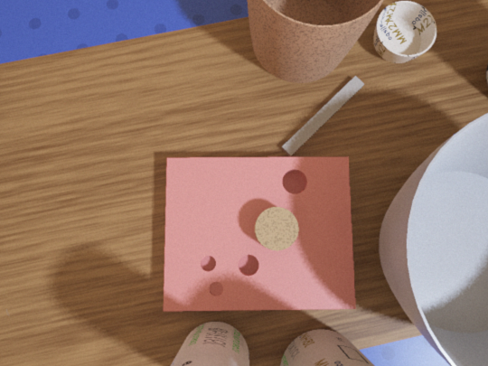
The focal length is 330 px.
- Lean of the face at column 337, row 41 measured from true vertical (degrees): 2
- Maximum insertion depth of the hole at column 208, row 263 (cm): 0.8
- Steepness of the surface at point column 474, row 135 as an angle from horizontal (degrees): 77
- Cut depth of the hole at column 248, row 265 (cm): 1.2
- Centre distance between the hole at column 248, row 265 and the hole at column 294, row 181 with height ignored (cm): 7.4
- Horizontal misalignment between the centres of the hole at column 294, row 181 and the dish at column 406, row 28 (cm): 16.4
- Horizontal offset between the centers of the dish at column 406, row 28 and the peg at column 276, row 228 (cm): 20.3
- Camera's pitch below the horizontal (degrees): 80
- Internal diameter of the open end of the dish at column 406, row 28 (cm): 4.8
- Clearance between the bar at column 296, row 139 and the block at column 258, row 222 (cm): 0.5
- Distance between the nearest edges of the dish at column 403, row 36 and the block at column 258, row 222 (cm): 9.8
